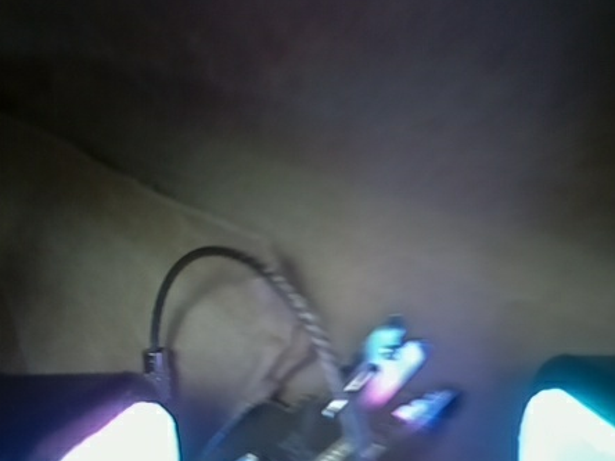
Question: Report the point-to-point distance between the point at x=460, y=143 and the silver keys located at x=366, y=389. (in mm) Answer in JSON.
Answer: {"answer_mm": 45}

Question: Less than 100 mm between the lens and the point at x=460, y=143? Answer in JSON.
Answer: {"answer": true}

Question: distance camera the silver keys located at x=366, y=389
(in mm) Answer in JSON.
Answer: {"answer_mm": 78}

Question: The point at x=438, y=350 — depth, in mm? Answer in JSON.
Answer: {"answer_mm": 78}

